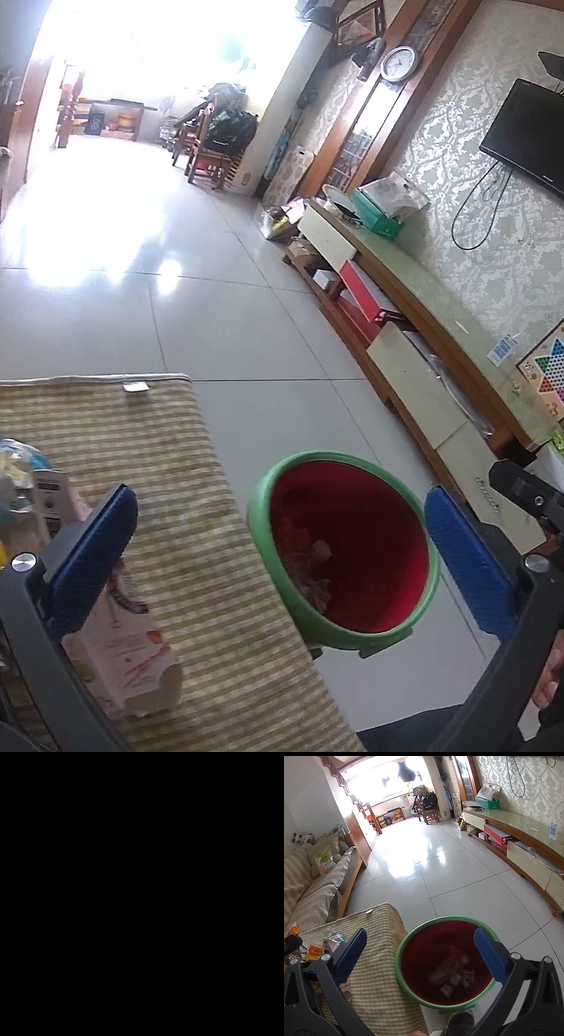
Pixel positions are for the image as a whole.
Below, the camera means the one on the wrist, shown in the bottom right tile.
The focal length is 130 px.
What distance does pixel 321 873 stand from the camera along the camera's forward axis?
1108 mm

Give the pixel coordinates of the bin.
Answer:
(444, 962)

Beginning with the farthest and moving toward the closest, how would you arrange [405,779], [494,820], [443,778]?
[405,779], [443,778], [494,820]

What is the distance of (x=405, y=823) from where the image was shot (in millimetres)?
3236

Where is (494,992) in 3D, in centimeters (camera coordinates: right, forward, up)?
(35.1, 45.4, -47.7)

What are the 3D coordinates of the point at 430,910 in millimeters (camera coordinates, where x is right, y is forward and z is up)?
(45, 945, -99)

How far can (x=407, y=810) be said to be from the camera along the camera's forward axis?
370.5cm

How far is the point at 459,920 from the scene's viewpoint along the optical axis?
34.5 cm

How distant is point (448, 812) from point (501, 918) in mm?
2616

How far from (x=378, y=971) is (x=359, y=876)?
66.34 inches

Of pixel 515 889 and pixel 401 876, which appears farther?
pixel 401 876

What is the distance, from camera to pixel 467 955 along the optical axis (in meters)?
0.392

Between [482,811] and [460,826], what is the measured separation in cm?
69.0

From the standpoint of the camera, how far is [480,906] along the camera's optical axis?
2.762ft

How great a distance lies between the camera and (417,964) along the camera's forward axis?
13.89 inches

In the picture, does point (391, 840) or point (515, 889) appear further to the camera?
point (391, 840)

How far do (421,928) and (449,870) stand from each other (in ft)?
3.162

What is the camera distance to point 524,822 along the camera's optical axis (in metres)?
0.744
